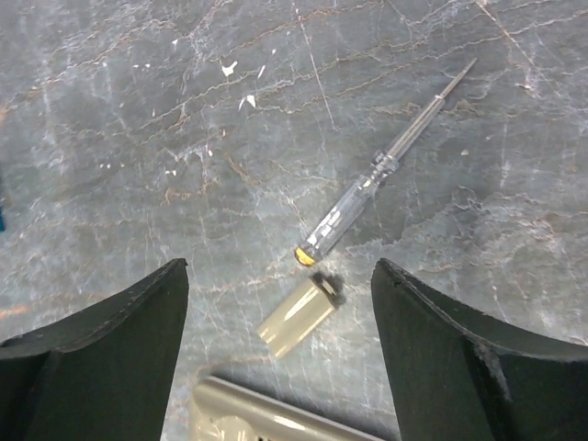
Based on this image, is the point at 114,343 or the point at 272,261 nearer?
the point at 114,343

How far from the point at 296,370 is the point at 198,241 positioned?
0.10 m

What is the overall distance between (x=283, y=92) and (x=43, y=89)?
0.689 ft

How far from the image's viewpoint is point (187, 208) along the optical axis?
0.857ft

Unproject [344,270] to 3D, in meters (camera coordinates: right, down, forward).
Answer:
(0.028, 0.028, 0.222)

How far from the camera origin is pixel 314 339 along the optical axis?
0.23 meters

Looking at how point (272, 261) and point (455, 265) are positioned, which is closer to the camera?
point (455, 265)

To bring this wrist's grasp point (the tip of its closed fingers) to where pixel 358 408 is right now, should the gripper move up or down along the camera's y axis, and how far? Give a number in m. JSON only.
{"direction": "down", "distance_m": 0.090}

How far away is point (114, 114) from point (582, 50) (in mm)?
274

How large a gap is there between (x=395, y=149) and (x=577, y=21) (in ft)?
0.30

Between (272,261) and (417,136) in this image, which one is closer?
(417,136)

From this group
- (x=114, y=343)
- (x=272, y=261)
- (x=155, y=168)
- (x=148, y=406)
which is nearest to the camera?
(x=114, y=343)

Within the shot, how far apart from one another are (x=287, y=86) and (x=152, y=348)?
167 millimetres

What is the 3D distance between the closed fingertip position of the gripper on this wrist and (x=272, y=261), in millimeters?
91

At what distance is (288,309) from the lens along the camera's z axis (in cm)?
23.2

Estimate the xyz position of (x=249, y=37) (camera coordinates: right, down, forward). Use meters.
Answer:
(-0.026, -0.108, 0.233)

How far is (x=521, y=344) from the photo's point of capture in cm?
7.3

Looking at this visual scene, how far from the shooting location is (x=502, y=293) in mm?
192

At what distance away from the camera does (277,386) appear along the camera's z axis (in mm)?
245

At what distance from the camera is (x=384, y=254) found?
0.698 feet

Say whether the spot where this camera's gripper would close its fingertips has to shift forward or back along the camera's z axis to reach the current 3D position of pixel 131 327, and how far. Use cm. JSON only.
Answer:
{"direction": "back", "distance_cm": 5.7}

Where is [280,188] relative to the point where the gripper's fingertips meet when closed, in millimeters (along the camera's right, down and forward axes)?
(-2, -36, 84)

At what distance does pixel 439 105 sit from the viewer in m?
0.19

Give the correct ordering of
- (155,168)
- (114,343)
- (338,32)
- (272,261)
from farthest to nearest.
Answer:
(155,168) > (272,261) > (338,32) > (114,343)

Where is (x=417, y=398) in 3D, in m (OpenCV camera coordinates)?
(0.031, 0.045, 0.100)

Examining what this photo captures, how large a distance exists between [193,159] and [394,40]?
13.8 cm

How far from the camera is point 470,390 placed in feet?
0.23
